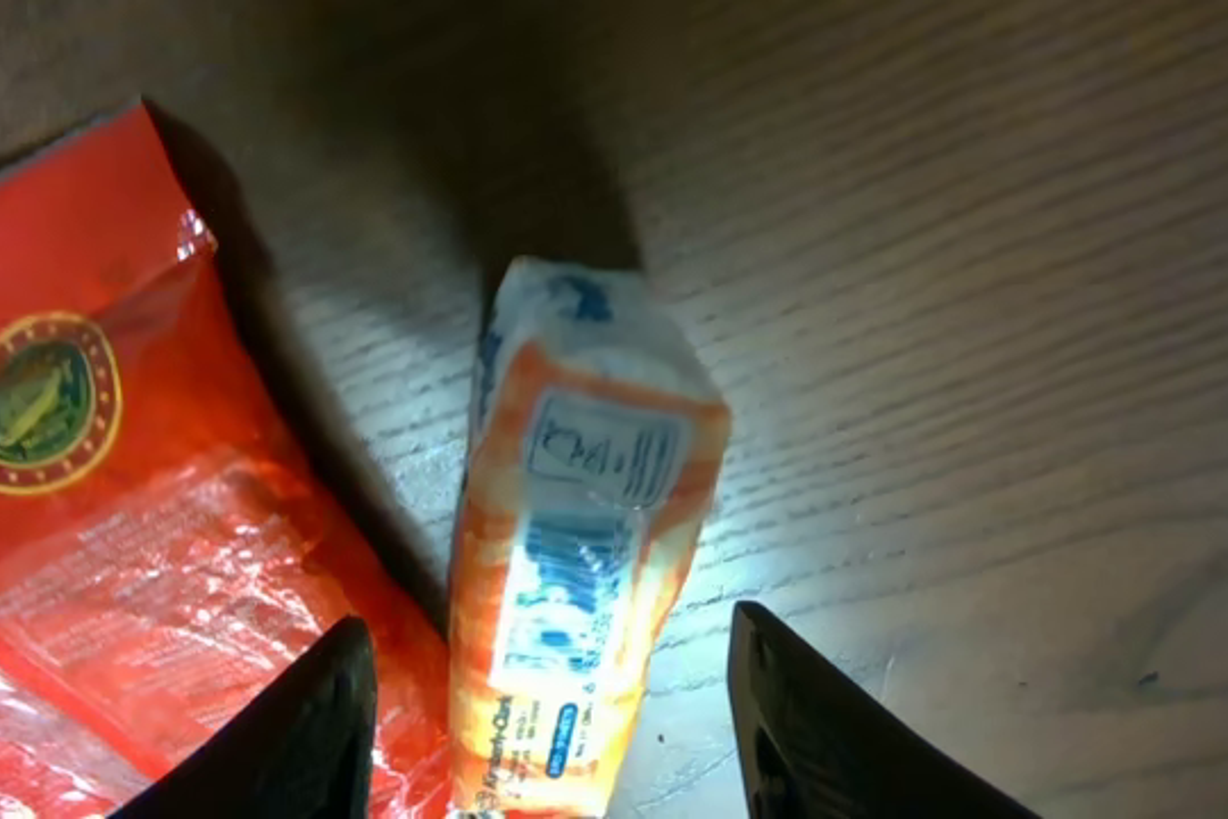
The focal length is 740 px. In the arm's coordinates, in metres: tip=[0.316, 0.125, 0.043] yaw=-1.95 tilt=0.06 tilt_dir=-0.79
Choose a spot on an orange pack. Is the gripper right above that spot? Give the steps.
Orange pack: pixel (576, 524)
Going straight down, the gripper lands at: (532, 663)
Gap right in the image ≈ 0.004 m
Gap up in the image ≈ 0.021 m
Image right, in the arm's axes = (cos(yaw), sin(yaw)) = (cos(-1.95), sin(-1.95)) = (-0.370, -0.929)
Image up, in the arm's axes = (-sin(yaw), cos(yaw)) = (0.929, -0.370)
Move = gap right × image right + gap up × image up = 0.004 × (-0.370, -0.929) + 0.021 × (0.929, -0.370) = (0.018, -0.011) m
Target = tip + move = (0.316, 0.125) + (0.018, -0.011) = (0.334, 0.114) m
Distance to move = √(0.018² + (-0.011)²) = 0.021 m
Lined up (within 0.02 m)? 0.021 ≥ 0.02, so no
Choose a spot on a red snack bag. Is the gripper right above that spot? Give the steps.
Red snack bag: pixel (42, 501)
Going straight down, the gripper lands at: (532, 663)
Gap right in the image ≈ -0.075 m
Gap up in the image ≈ 0.013 m
Image right, in the arm's axes = (cos(yaw), sin(yaw)) = (cos(-1.95), sin(-1.95)) = (-0.370, -0.929)
Image up, in the arm's axes = (-sin(yaw), cos(yaw)) = (0.929, -0.370)
Move = gap right × image right + gap up × image up = -0.075 × (-0.370, -0.929) + 0.013 × (0.929, -0.370) = (0.040, 0.065) m
Target = tip + move = (0.316, 0.125) + (0.040, 0.065) = (0.356, 0.190) m
Distance to move = √(0.040² + 0.065²) = 0.076 m
Lined up (within 0.02 m)? 0.076 ≥ 0.02, so no
